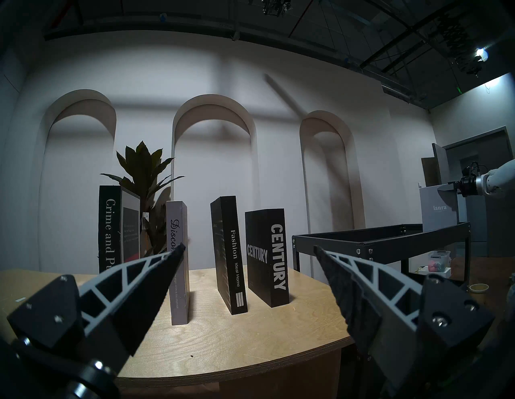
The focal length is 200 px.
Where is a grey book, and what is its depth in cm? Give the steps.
Position in the image: (176, 208)
Edges: (176, 200), (180, 324)
Apparent size = sqrt((180 - 176)^2 + (324 - 200)^2) = 124 px
Real size: about 23.9 cm
Depth = focal length * real size / apparent size = 200 * 23.9 / 124 = 38.5 cm
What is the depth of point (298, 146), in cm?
205.1
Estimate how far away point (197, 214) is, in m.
1.844
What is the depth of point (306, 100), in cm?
218.1
